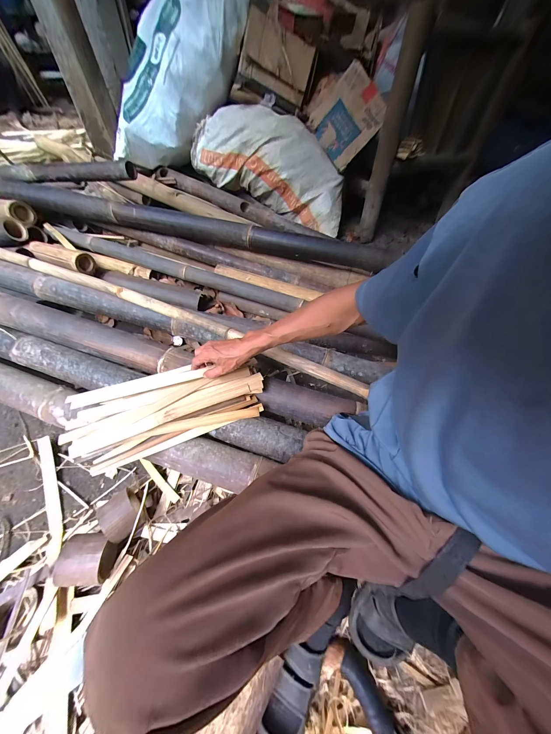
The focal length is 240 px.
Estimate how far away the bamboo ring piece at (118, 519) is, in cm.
51.1
